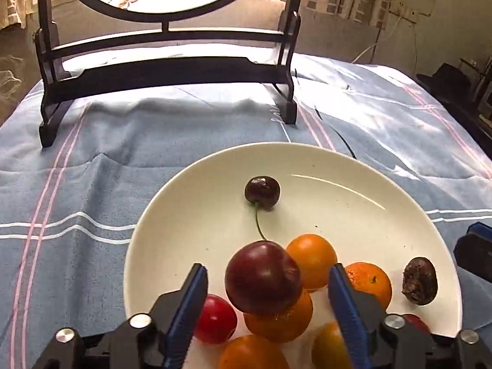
How far does the camera sit from the cherry @ (x=262, y=192)? A rough figure will do.
about 223 millimetres
How far does the camera sit from the round painted screen @ (x=170, y=62)? A rough figure will do.
about 311 millimetres
How far does the camera sit from the dark red plum @ (x=262, y=277)? A rough figure will do.
about 118 millimetres
How far does the camera sit from the white plate @ (x=357, y=196)? A rough figure will do.
about 252 millimetres
How far does the camera sit from the shrivelled dark fruit @ (x=420, y=280)? A rough figure will do.
about 175 millimetres
How far does the camera sit from the small red fruit @ (x=216, y=319)? A rough figure will do.
about 138 millimetres
Let me know whether the cherry @ (x=262, y=192) exceeds 13 millimetres in width. Yes or no?
yes
